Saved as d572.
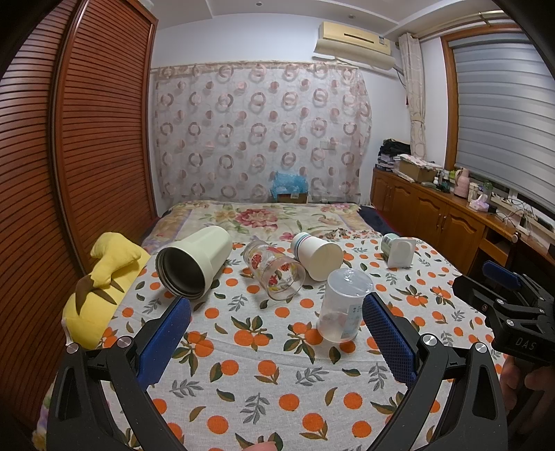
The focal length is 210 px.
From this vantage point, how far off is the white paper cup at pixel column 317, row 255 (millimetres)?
333
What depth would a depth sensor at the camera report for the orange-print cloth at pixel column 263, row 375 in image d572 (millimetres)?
199
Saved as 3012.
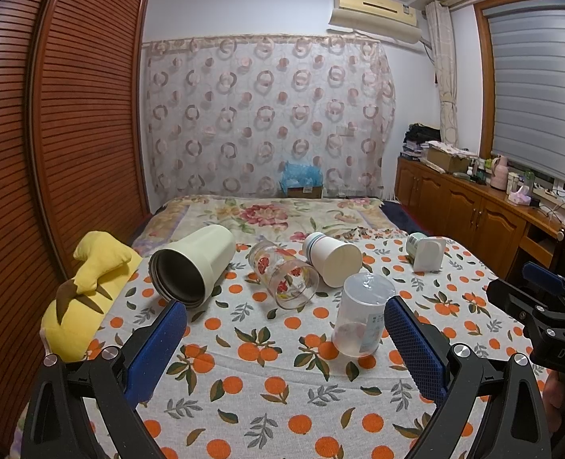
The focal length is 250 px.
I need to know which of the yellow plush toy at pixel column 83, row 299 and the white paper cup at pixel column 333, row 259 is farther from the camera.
yellow plush toy
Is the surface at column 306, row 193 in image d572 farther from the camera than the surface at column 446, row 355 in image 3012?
Yes
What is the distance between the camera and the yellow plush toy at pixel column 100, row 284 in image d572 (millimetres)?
385
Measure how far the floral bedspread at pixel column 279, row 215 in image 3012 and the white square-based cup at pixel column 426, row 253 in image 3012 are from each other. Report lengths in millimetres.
1005
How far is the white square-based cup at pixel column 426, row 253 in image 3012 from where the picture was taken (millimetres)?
377
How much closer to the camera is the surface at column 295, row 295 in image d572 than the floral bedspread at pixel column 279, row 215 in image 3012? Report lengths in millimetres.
1015
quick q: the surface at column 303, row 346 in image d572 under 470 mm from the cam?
Yes
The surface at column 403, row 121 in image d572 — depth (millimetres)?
1933
